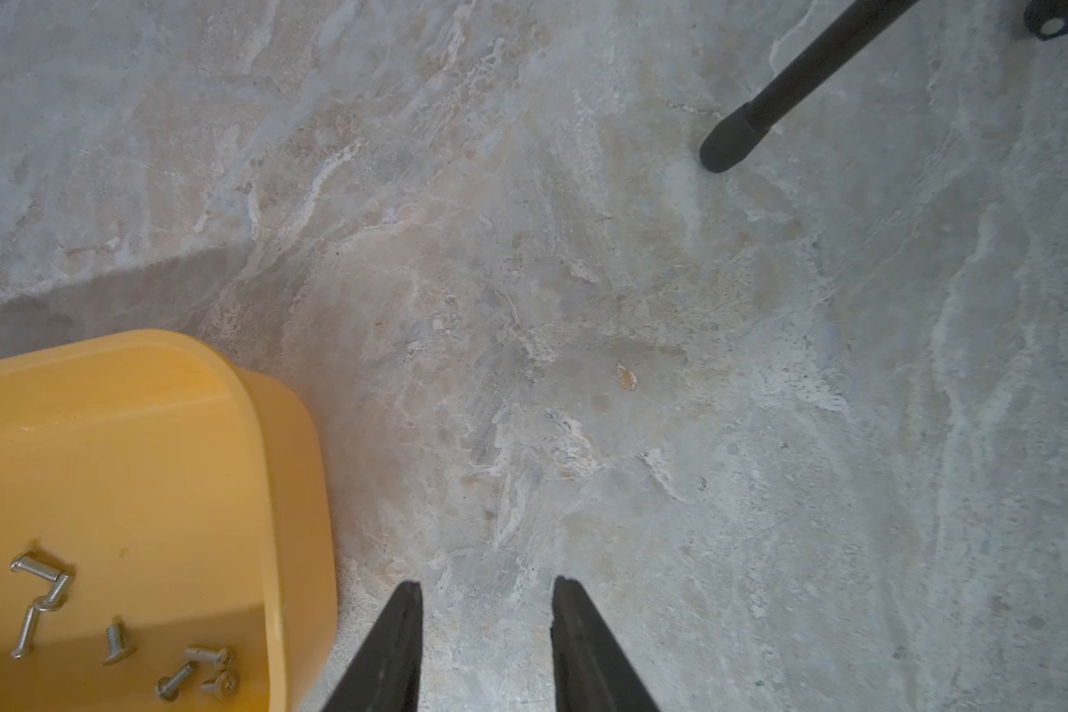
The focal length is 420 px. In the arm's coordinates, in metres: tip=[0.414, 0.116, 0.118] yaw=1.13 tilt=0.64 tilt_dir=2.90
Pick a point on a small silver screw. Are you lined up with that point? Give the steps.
Small silver screw: pixel (169, 684)
Where the gripper would land, going straight down: (521, 513)
Gap right in the image ≈ -0.168 m
Gap up in the image ≈ -0.077 m
Image right, in the arm's axes = (cos(yaw), sin(yaw)) = (cos(1.13), sin(1.13)) = (0.427, 0.904)
Image up, in the arm's axes = (-sin(yaw), cos(yaw)) = (-0.904, 0.427)
Move = gap right * image right + gap up * image up = -0.168 * (0.427, 0.904) + (-0.077) * (-0.904, 0.427) = (-0.002, -0.185) m
Goal = tip + move = (0.414, 0.116) + (-0.002, -0.185) = (0.412, -0.069) m
Distance to move = sqrt((-0.002)^2 + (-0.185)^2) = 0.185 m
Lined up (within 0.02 m)? 0.185 >= 0.02, so no
